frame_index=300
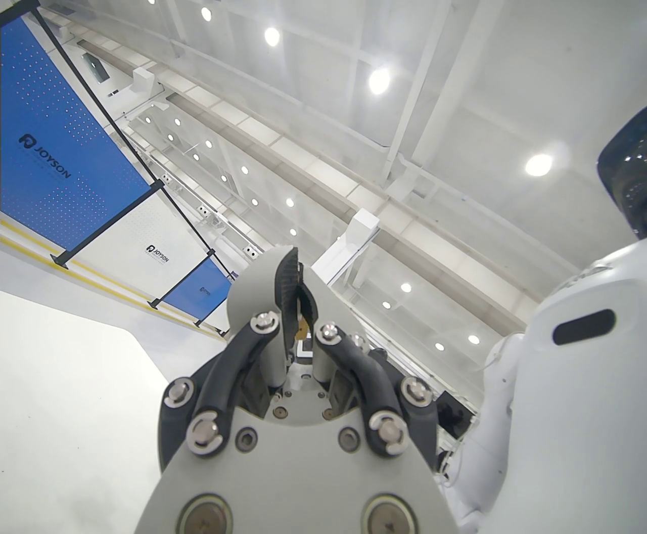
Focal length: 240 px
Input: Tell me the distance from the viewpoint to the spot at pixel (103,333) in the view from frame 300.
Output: 0.564 meters
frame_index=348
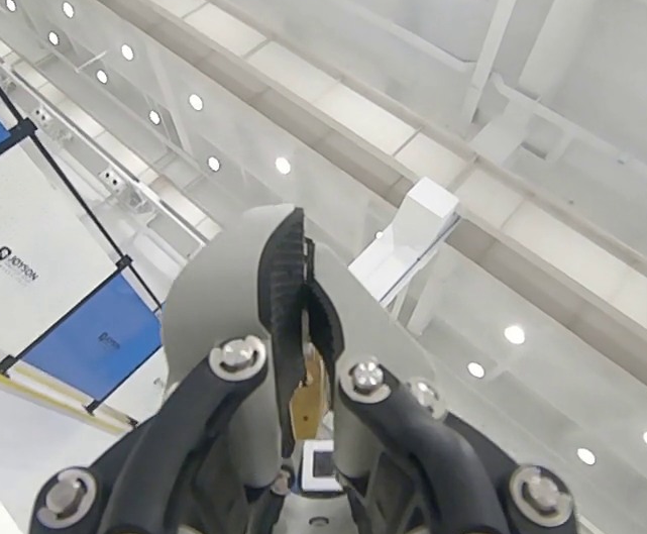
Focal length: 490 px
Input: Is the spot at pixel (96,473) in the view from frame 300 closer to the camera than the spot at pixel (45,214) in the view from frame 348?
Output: yes
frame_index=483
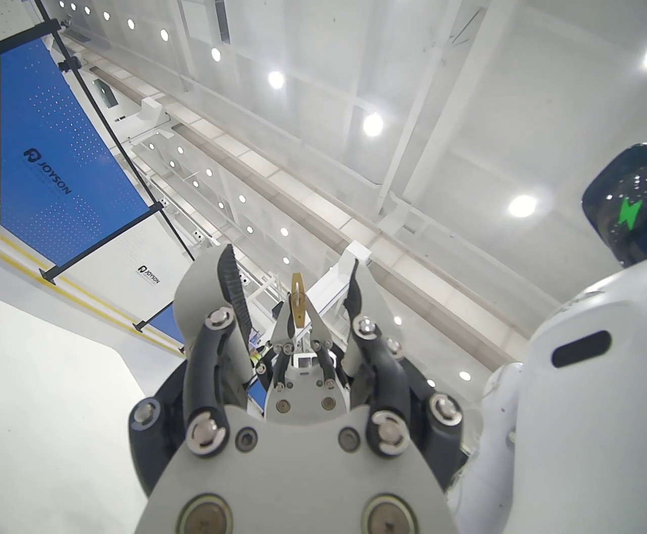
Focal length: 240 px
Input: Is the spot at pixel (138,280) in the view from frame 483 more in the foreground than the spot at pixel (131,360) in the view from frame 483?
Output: no
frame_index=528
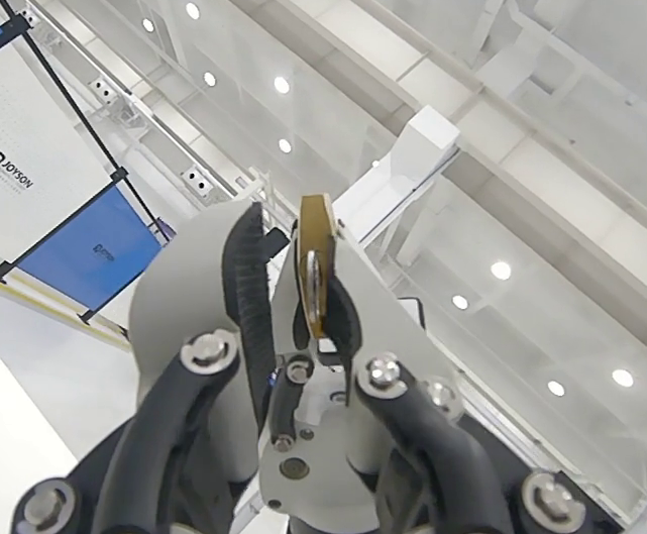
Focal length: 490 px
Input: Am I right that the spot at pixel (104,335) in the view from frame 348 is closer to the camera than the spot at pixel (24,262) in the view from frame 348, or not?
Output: no
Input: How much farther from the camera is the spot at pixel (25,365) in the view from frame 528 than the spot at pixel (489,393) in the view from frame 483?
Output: 2.096 meters
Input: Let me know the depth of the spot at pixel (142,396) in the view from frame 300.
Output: 0.501 meters
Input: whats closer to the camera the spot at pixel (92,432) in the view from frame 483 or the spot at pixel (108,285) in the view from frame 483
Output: the spot at pixel (92,432) in the view from frame 483
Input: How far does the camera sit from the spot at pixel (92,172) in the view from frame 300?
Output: 1.802 meters
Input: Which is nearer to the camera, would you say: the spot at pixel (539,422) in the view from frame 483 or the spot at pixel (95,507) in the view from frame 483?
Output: the spot at pixel (539,422) in the view from frame 483
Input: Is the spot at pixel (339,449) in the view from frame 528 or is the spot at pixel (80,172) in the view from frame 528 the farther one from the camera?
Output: the spot at pixel (80,172) in the view from frame 528
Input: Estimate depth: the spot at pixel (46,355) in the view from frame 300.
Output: 0.364 meters
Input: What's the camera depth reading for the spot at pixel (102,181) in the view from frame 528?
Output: 3.347 meters
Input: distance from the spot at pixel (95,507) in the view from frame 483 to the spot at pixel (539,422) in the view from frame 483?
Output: 0.517 meters
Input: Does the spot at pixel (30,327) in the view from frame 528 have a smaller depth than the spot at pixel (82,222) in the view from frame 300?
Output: no
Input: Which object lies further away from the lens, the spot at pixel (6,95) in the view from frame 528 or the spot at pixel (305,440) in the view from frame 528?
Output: the spot at pixel (6,95) in the view from frame 528
